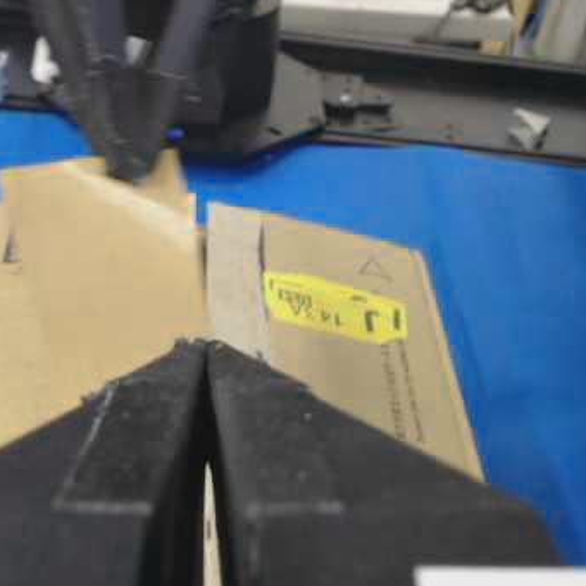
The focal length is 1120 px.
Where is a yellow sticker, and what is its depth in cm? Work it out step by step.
Position in the image: (305, 300)
Opposite edges: (263, 290), (405, 325)
Span in the image = sqrt((405 - 263)^2 + (325 - 290)^2) = 146 px
Actual span ≈ 6.0 cm
Depth = focal length * actual span / span in the image = 1120 * 6.0 / 146 = 46.0 cm
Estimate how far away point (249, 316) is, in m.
0.435
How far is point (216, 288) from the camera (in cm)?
44.3
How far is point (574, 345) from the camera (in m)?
0.638
